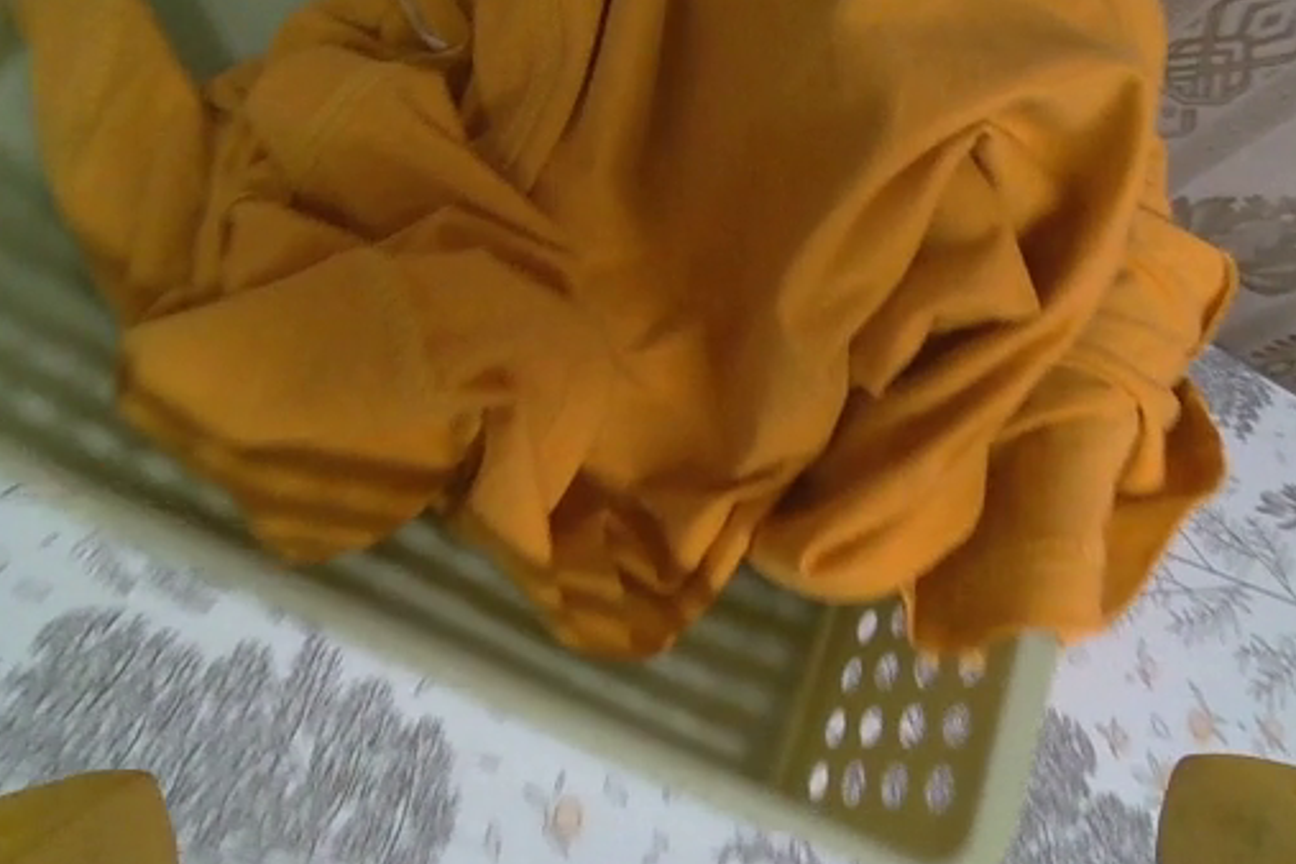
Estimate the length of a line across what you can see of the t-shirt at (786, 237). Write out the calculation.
Physical size ≈ 27.0 cm
Edges: (89, 255), (1183, 228)
Size in pixels = √((1183 − 89)² + (255 − 228)²) = 1094 px
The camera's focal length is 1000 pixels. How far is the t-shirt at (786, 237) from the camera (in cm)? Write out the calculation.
Distance from the camera = focal length × physical size ÷ size in pixels = 1000 × 27.0 ÷ 1094 = 24.7 cm
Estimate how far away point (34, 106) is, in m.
0.24
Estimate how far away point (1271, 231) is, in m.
0.36
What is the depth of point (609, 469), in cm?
27.4
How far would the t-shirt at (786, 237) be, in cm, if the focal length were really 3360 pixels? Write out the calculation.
Distance from the camera = focal length × physical size ÷ size in pixels = 3360 × 27.0 ÷ 1094 = 82.9 cm
